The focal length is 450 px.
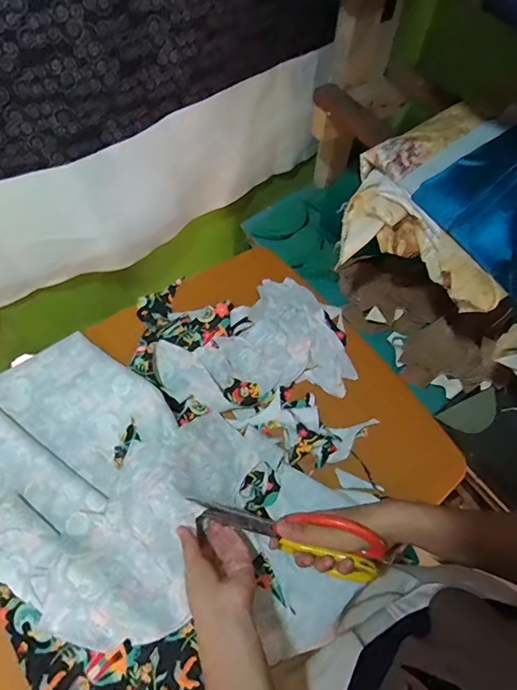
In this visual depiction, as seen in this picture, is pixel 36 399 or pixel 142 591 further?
pixel 36 399

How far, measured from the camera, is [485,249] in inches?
19.98

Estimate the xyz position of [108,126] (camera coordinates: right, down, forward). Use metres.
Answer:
(-0.202, -0.293, 0.601)

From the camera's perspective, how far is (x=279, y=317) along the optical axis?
0.665 meters

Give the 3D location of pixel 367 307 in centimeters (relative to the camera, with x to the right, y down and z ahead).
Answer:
(19.2, -6.5, 78.8)

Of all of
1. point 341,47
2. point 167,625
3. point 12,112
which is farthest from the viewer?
point 341,47

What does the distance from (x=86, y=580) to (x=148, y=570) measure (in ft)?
0.215

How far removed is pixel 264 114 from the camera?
815mm

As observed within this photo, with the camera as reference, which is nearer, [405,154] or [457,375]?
[405,154]

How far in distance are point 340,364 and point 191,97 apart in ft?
1.494

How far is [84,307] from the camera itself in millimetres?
947

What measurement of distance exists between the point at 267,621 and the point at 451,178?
0.539 meters

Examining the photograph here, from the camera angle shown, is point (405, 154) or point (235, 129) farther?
point (235, 129)

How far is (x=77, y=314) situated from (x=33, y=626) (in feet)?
2.009

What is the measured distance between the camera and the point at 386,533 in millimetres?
427

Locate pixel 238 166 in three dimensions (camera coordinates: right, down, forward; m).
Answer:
(-0.039, -0.343, 0.862)

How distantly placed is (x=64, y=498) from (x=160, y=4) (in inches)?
23.99

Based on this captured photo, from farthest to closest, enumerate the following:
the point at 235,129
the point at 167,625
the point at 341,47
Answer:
the point at 235,129, the point at 341,47, the point at 167,625

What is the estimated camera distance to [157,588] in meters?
0.495

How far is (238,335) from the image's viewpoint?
2.132ft

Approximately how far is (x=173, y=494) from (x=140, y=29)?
0.561 metres

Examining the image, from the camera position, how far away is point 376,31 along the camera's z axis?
2.302ft

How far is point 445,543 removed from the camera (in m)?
0.401
